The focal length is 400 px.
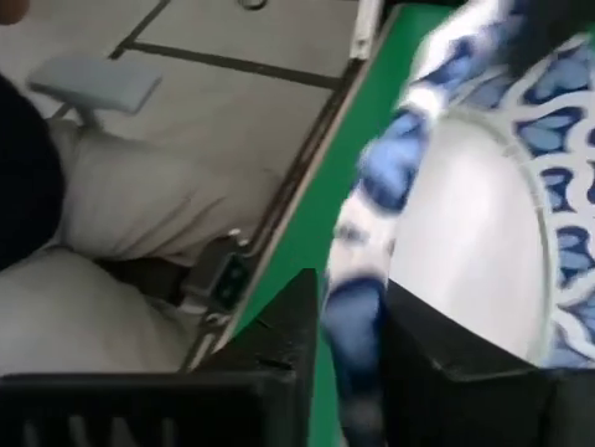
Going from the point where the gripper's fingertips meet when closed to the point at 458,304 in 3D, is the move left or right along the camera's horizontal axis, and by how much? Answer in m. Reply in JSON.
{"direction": "right", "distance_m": 0.045}

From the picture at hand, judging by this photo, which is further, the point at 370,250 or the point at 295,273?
the point at 295,273

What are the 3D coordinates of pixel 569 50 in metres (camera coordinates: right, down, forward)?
(0.096, -0.061, 0.139)

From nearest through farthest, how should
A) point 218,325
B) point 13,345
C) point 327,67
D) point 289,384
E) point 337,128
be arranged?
point 289,384
point 218,325
point 337,128
point 13,345
point 327,67

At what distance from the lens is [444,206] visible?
0.483 feet

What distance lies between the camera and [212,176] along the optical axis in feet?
2.297

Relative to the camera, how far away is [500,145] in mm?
162

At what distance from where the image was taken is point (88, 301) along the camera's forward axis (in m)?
0.615

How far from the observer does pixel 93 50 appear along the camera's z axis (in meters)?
2.097

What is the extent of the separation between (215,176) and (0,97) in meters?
0.313

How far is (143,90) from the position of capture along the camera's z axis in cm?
67.2

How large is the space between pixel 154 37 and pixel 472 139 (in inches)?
88.79

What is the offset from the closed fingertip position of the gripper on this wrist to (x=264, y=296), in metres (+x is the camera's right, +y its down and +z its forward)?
(-0.042, 0.043, 0.239)

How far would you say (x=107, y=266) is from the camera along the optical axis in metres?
0.759

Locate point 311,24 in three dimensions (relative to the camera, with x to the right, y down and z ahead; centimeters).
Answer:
(6.5, -90.5, 183.6)

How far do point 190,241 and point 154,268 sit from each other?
0.100 metres

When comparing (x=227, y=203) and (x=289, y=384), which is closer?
(x=289, y=384)

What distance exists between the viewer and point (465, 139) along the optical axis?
15.3cm

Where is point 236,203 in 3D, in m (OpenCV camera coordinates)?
(-0.103, -0.035, 0.689)

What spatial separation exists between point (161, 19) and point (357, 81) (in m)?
2.063

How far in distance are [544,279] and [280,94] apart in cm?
156.9

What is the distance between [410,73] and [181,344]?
488mm

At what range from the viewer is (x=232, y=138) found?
156.5cm

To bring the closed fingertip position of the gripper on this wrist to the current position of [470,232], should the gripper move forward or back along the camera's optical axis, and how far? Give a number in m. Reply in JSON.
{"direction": "forward", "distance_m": 0.045}

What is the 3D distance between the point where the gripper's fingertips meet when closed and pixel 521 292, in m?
0.099

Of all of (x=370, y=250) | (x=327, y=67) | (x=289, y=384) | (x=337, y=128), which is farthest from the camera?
(x=327, y=67)

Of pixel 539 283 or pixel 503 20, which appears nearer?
pixel 503 20
